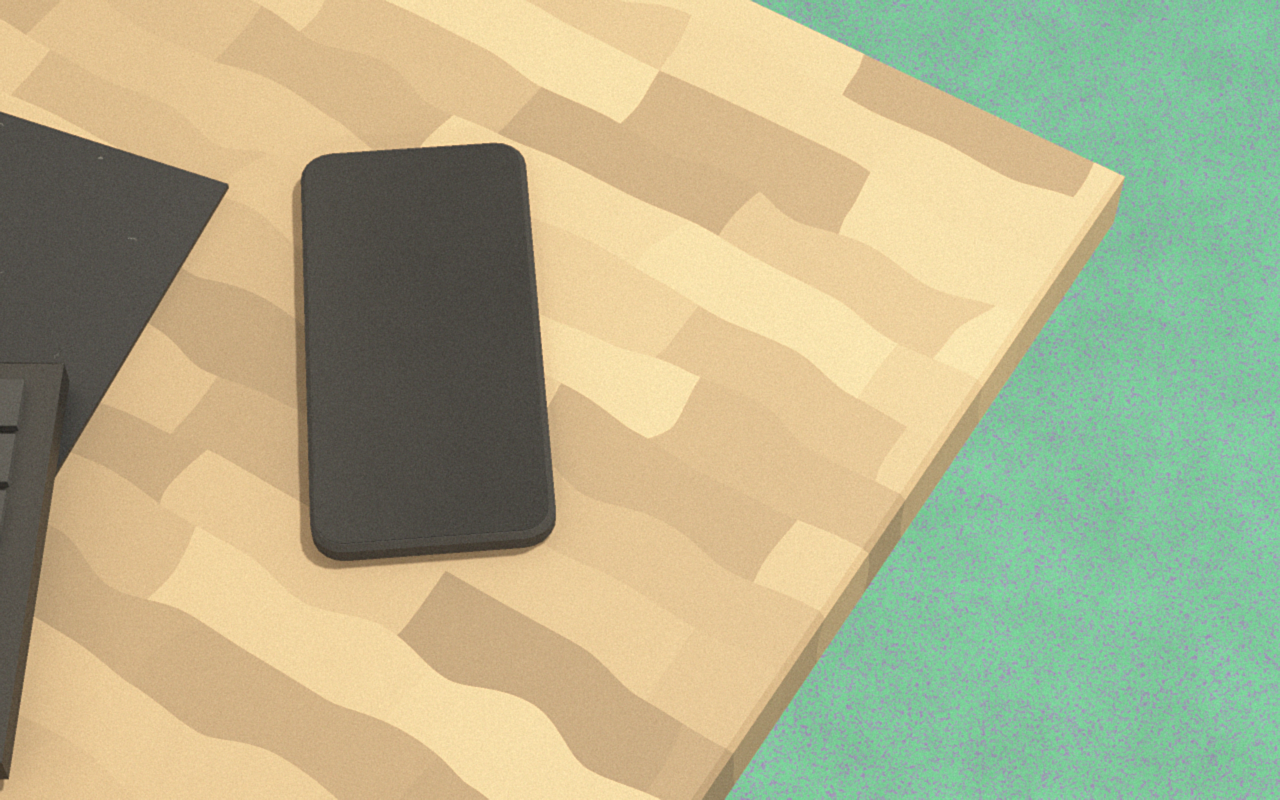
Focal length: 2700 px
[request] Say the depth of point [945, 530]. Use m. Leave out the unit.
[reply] 1.79
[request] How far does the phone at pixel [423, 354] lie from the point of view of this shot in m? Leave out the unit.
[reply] 0.80
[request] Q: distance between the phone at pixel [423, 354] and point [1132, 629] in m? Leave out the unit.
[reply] 1.03
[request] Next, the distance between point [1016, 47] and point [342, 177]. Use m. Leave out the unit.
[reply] 1.25
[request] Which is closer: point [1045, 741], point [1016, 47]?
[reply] point [1045, 741]
